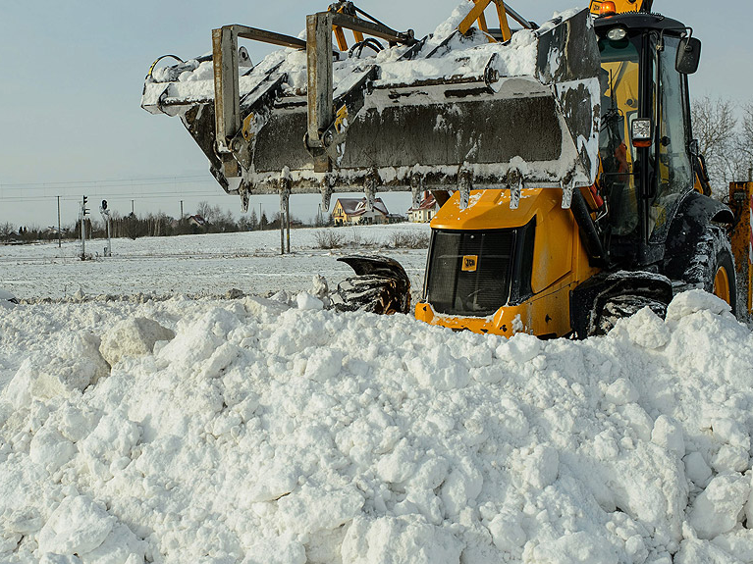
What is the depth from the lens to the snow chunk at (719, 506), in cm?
363.5
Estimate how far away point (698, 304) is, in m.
4.695
